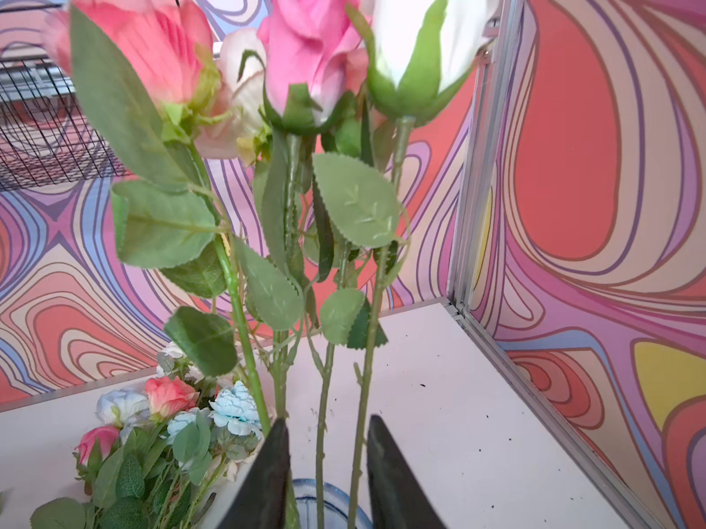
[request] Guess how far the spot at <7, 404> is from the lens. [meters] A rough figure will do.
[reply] Looks like 0.49 meters.
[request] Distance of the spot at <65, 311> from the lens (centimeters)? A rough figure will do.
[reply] I'd estimate 47 centimeters.
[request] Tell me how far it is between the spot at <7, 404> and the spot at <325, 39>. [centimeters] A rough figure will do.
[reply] My estimate is 81 centimeters.
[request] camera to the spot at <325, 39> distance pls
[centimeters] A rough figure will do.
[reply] Looks like 12 centimeters.
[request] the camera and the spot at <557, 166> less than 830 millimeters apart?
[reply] Yes
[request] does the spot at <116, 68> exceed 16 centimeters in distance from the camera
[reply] No
